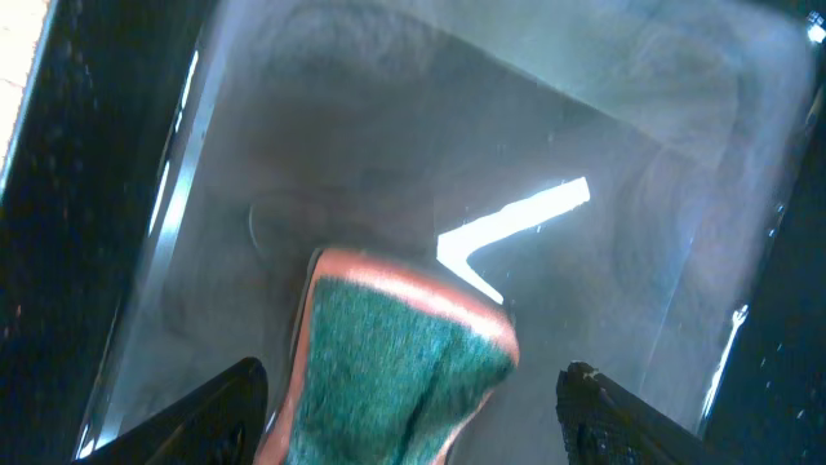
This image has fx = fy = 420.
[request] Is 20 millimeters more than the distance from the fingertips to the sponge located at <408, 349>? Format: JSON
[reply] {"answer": true}
